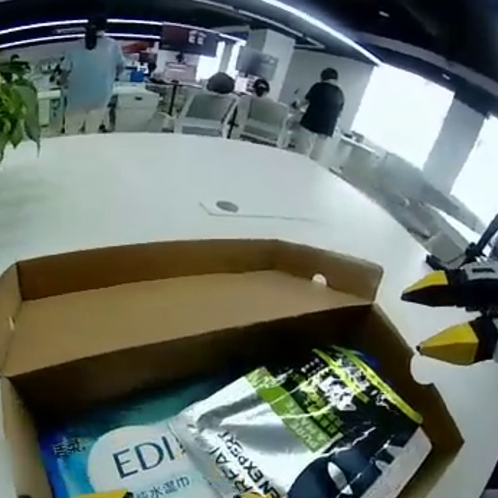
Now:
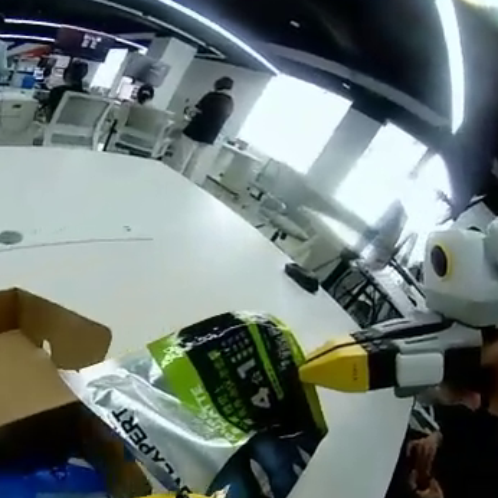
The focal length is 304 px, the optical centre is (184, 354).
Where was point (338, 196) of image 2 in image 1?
[454, 192]
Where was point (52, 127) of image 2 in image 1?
[182, 120]
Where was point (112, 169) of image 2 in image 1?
[265, 157]
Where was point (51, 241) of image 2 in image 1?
[259, 214]
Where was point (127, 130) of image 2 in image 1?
[251, 122]
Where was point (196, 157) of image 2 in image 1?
[318, 149]
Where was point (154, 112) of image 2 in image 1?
[274, 105]
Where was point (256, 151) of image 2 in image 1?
[373, 144]
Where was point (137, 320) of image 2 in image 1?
hidden
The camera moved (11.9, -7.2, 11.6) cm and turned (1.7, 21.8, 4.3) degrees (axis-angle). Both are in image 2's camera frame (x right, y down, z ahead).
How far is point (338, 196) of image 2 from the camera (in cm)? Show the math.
Match in image 1: (454, 192)
Lens distortion: too large to triangulate
Estimated depth ≈ 356.4 cm
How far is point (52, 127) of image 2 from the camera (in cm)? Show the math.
Match in image 1: (182, 120)
Lens distortion: too large to triangulate
Estimated depth ≈ 161.1 cm
